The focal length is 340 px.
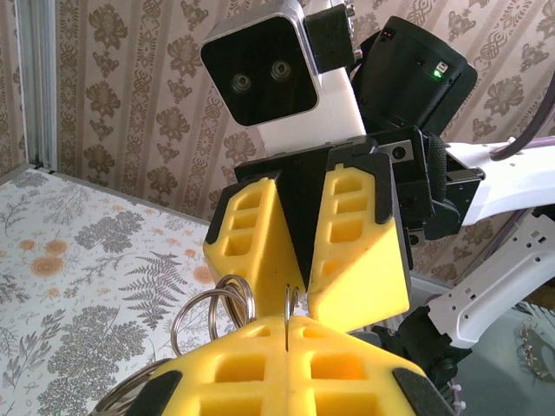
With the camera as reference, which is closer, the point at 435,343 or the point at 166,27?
the point at 435,343

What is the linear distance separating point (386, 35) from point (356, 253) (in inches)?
6.47

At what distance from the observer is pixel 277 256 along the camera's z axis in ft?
0.432

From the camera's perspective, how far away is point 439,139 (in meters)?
0.233

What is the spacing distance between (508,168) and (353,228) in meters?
0.239

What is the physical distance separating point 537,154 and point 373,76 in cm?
19.0

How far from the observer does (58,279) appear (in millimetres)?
492

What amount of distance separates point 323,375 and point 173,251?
0.581 meters

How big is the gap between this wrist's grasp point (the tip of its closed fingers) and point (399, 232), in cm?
4.9

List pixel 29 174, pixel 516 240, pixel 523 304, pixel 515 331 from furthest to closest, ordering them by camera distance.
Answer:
pixel 523 304
pixel 515 331
pixel 29 174
pixel 516 240

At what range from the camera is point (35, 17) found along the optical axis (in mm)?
572

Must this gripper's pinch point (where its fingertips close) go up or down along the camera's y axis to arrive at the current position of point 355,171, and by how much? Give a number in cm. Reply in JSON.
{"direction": "up", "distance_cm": 4.9}

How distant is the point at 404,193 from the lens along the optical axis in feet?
0.524

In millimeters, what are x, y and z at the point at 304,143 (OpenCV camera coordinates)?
(12, -32, 167)

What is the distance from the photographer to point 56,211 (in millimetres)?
594

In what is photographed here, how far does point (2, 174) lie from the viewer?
0.639 m

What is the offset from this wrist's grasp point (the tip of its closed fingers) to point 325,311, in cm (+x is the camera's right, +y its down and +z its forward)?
(1.1, -0.5, 0.1)

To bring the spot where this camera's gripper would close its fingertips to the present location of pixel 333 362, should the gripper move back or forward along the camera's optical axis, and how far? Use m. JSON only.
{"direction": "back", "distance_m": 0.021}

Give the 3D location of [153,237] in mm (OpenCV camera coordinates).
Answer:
(-235, 54, 625)

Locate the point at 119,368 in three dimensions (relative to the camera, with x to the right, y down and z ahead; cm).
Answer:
(-20.3, 20.2, 42.2)

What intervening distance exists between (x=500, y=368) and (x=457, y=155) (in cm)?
58.3

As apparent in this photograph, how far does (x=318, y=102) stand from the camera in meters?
0.151

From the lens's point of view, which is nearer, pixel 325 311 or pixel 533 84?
pixel 325 311

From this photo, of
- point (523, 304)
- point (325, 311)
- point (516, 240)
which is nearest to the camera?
point (325, 311)

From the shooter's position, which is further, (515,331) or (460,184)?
(515,331)

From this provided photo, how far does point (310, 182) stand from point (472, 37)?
0.569m

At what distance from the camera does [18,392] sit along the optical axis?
0.369 meters
